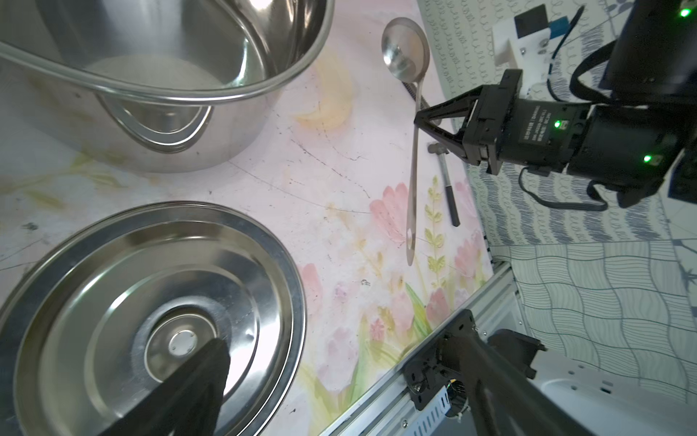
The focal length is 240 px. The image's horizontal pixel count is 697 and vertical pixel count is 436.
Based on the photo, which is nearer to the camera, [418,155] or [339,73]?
[339,73]

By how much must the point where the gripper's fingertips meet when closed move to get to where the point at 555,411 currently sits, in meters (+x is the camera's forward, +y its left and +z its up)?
(-0.035, -0.052, 0.005)

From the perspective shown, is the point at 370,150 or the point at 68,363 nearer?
the point at 68,363

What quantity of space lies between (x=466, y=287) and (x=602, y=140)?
15.20 inches

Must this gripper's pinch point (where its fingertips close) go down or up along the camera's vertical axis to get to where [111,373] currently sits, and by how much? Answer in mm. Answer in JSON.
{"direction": "down", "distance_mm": 81}

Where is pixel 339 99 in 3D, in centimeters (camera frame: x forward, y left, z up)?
(40.7, 0.7, 17.7)

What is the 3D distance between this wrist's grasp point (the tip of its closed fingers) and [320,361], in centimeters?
27.2

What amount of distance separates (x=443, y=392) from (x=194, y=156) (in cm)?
51.0

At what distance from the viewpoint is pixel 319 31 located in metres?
0.19

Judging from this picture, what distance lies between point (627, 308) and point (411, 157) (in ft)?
1.62

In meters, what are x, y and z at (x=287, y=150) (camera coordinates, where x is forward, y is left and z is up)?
(0.345, 0.080, 0.082)

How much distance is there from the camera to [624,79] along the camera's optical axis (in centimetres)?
17.9

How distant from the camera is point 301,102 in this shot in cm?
36.8

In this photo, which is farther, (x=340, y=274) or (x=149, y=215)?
(x=340, y=274)

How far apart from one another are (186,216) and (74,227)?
8.7cm

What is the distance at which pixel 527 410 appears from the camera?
0.06 metres

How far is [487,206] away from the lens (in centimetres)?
63.3

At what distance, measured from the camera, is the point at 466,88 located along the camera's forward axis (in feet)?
1.99

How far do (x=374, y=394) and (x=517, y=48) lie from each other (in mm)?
443

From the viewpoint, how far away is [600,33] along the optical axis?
412 mm

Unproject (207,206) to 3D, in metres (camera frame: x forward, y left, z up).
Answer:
(0.280, 0.156, 0.006)

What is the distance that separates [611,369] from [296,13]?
2.725 feet

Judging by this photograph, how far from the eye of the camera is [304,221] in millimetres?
345

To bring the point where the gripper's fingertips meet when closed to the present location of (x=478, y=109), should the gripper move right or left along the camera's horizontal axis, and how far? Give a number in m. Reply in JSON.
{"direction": "right", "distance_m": 0.129}

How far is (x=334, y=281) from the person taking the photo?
357 mm

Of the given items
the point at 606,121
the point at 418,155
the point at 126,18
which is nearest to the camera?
the point at 606,121

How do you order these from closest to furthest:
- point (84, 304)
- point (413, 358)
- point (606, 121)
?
point (606, 121) < point (84, 304) < point (413, 358)
